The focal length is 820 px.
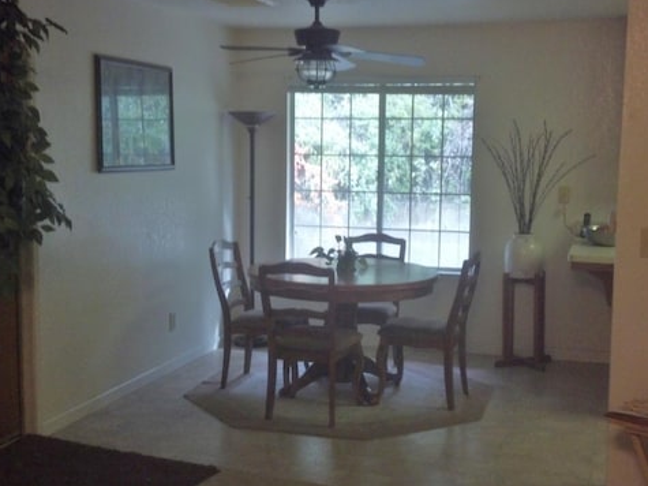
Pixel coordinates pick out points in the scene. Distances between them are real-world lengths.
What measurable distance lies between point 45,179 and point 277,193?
10.7ft

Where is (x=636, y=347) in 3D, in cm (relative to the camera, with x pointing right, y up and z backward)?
(117, -39, -304)

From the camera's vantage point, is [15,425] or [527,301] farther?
[527,301]

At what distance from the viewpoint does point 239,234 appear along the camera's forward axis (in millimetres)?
6261

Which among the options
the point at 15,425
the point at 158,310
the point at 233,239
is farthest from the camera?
the point at 233,239

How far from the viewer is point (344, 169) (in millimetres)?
6006

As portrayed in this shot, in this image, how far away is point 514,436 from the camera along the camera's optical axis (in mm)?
4106

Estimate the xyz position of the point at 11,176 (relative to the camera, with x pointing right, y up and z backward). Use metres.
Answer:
(-1.03, 0.22, -2.75)

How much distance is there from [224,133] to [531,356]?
8.84ft

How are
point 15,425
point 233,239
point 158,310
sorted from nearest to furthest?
point 15,425, point 158,310, point 233,239

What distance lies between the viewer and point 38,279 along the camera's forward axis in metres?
4.00

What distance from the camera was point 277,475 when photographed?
11.9 feet

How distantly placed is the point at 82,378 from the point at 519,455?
227cm

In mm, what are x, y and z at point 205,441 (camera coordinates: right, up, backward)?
(-580, -971, -4036)

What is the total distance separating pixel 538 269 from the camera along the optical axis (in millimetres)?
5334

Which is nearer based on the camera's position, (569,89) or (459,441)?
(459,441)

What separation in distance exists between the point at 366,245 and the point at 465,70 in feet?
4.64

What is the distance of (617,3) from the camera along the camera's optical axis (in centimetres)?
473

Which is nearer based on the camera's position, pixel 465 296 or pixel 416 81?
pixel 465 296

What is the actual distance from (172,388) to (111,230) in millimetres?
1042

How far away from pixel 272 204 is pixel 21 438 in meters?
2.71

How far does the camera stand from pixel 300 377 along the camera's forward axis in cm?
488

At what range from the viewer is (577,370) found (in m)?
5.34
